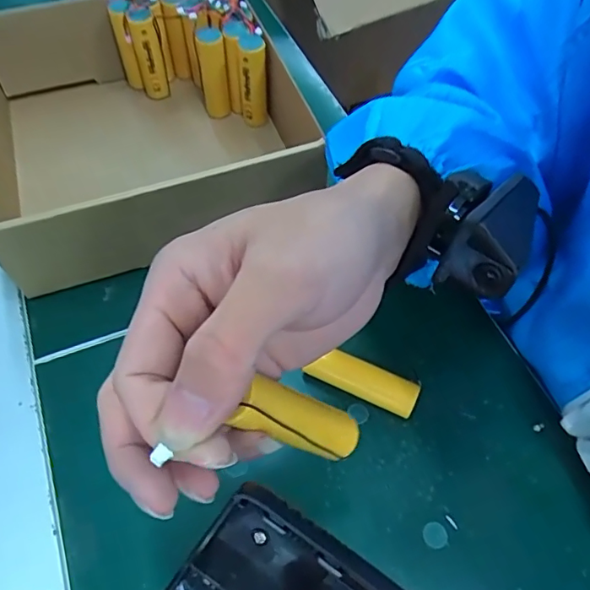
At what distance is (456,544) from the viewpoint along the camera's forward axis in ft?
0.915

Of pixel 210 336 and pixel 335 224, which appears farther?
pixel 335 224

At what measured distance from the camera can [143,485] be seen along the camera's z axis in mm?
156

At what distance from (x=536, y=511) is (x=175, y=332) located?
0.241 m

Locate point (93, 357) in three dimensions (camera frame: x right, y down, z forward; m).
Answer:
(-0.135, 0.042, 0.338)

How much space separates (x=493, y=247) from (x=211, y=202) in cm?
19.7

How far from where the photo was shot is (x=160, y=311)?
159 millimetres

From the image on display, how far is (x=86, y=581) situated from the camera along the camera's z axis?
0.260 m

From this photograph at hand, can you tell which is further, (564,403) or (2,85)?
(2,85)

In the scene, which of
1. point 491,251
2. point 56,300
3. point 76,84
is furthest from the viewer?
point 76,84

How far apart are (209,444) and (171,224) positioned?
0.713 feet

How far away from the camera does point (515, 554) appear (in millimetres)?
277

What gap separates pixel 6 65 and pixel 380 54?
507 mm

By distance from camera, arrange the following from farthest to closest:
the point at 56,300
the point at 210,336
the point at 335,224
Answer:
the point at 56,300
the point at 335,224
the point at 210,336

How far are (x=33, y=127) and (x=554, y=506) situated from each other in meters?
0.527

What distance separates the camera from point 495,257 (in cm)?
19.2

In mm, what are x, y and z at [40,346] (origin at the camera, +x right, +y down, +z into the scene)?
(-170, 34, 337)

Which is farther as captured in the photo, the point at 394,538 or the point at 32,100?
the point at 32,100

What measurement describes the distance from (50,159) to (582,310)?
484mm

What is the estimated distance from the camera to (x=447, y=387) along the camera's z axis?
1.054 ft

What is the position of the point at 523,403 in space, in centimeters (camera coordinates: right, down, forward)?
(14.2, 6.7, 31.9)

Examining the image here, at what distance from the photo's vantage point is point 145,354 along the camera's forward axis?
6.18 inches

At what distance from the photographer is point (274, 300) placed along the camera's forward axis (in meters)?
0.145
